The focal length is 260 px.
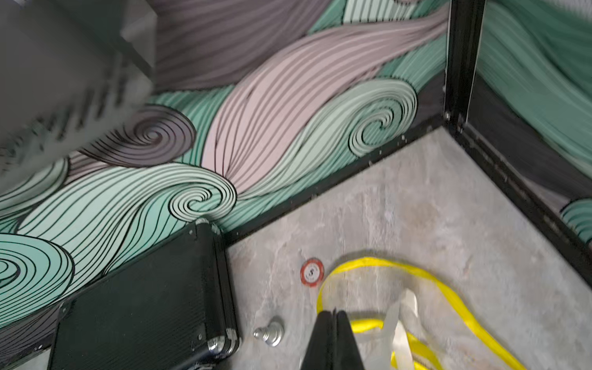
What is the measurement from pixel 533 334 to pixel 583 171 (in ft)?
0.619

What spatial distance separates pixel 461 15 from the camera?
325mm

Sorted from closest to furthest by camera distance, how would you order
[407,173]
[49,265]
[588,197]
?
[588,197] < [407,173] < [49,265]

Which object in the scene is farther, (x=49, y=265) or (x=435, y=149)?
(x=49, y=265)

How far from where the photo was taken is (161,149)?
15.63 inches

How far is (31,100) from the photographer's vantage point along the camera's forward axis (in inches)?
6.20

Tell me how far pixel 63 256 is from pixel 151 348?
0.226 m

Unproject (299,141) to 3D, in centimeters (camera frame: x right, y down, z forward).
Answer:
(0.9, -7.0, 45.1)

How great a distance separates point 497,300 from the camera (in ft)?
1.033

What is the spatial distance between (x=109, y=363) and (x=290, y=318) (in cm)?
25.9

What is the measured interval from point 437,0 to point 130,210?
0.546 metres

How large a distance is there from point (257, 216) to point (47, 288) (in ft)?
1.256

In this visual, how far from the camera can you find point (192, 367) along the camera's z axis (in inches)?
14.80

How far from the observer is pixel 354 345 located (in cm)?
7.6

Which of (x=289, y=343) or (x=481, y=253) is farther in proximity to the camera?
(x=289, y=343)

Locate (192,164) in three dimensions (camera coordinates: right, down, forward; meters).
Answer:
(-0.156, -0.031, 0.428)

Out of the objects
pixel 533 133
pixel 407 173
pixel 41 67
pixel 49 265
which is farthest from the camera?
pixel 49 265

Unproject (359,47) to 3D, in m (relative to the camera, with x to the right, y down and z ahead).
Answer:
(0.091, -0.181, 0.357)

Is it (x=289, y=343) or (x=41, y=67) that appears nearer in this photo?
(x=41, y=67)

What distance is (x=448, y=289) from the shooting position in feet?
1.100

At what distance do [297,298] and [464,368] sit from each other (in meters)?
0.231

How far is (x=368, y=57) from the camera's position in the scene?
0.371 m

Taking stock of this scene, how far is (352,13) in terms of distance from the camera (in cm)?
32.2
